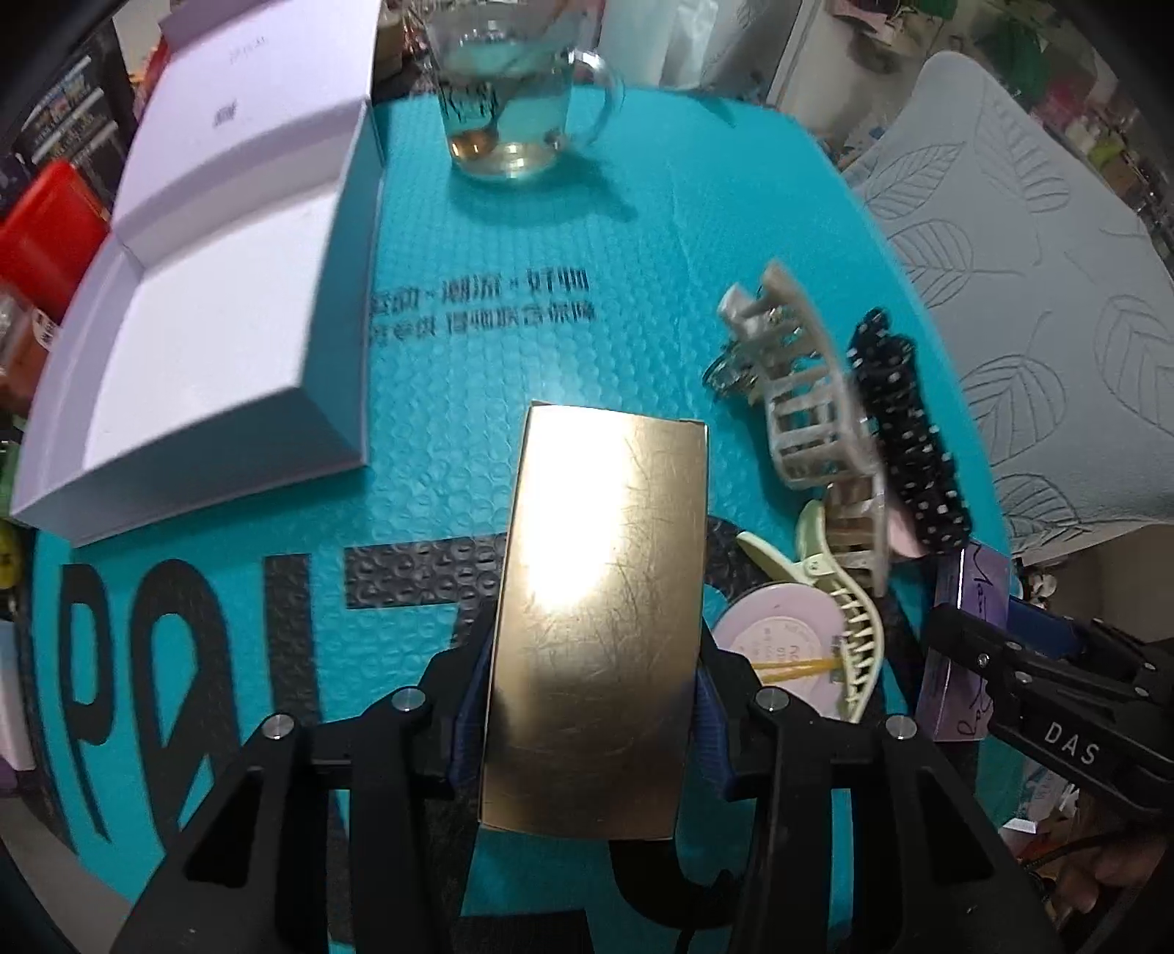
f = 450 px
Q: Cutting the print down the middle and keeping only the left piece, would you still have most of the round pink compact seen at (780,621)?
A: no
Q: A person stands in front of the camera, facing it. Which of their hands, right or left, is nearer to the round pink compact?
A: left
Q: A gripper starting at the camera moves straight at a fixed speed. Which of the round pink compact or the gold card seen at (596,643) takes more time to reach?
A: the round pink compact
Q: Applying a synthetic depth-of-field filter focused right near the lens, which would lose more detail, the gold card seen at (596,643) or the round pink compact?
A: the round pink compact
